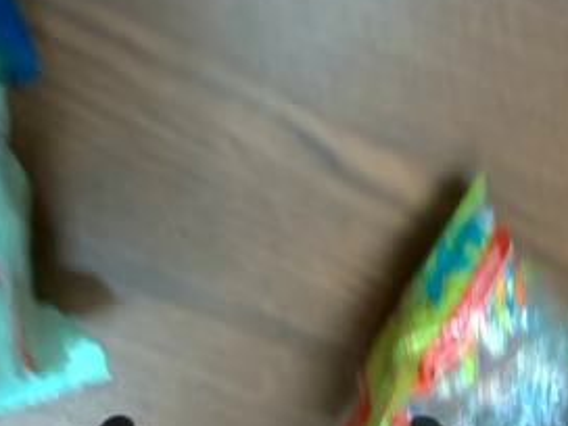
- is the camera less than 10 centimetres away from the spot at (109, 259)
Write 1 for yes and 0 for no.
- 0
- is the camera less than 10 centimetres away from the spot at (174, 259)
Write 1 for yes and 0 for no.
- 0
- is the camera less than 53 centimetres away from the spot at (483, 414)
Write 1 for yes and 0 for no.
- 1
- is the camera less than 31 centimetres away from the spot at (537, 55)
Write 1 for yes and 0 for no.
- 1
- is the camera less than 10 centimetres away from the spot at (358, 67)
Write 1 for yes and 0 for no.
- 0
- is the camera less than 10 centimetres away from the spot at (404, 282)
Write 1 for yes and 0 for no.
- 0
